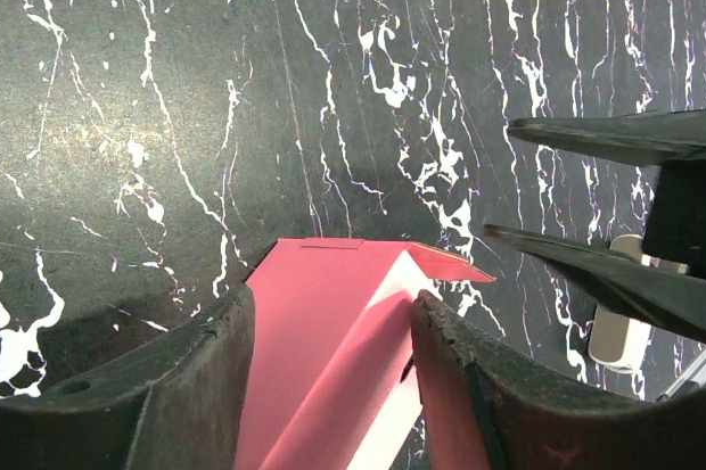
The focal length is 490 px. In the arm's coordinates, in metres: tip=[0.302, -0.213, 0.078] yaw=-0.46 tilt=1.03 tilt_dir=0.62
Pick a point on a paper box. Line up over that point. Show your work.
Paper box: pixel (331, 409)
Where the gripper would land: (330, 296)
Gap right in the image ≈ -0.011 m
Gap up in the image ≈ -0.028 m
Image right, in the arm's axes = (cos(yaw), sin(yaw)) = (cos(-0.46), sin(-0.46)) = (0.896, -0.444)
Image up, in the arm's axes = (-sin(yaw), cos(yaw)) = (0.444, 0.896)
Move = gap right × image right + gap up × image up = -0.011 × (0.896, -0.444) + (-0.028) × (0.444, 0.896) = (-0.022, -0.020) m
New position = tip + move = (0.302, -0.213) + (-0.022, -0.020) = (0.280, -0.233) m
Length of the move = √((-0.022)² + (-0.020)²) = 0.030 m
Lined up before moving (within 0.02 m)? 0.030 ≥ 0.02, so no
